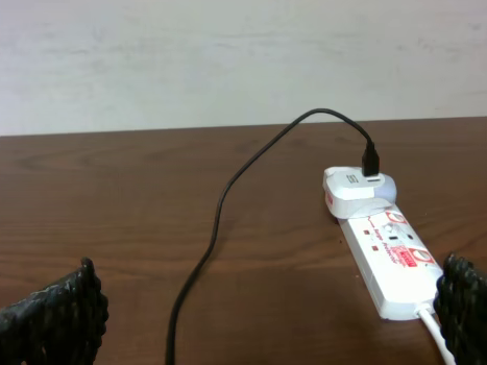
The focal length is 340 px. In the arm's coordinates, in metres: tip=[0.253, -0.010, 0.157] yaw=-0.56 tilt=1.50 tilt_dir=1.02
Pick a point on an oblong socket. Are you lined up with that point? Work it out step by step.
Oblong socket: pixel (387, 254)
Where the gripper would land if it went straight down: below the picture
Error right in the picture ~ 0.103 m
Error up in the picture ~ 0.164 m
Picture right, in the arm's axes = (cos(yaw), sin(yaw)) = (cos(-0.56), sin(-0.56)) = (0.847, -0.531)
Picture up, in the arm's axes = (-sin(yaw), cos(yaw)) = (0.531, 0.847)
Move = error right * picture right + error up * picture up = 0.103 * (0.847, -0.531) + 0.164 * (0.531, 0.847) = (0.174, 0.084) m
Goal = tip + move = (0.253, -0.010) + (0.174, 0.084) = (0.427, 0.074) m
Distance to move = sqrt(0.174**2 + 0.084**2) = 0.193 m
Lined up (within 0.02 m)? 0.193 >= 0.02, so no
